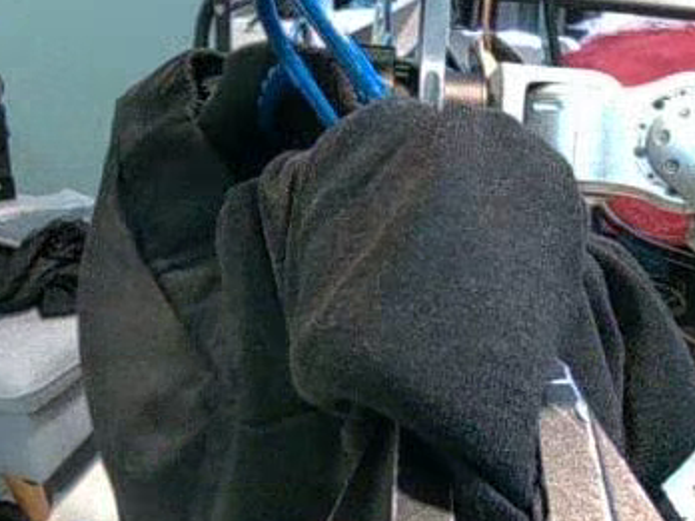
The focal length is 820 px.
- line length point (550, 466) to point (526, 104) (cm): 25.6
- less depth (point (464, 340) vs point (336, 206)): point (464, 340)
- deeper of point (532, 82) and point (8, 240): point (8, 240)
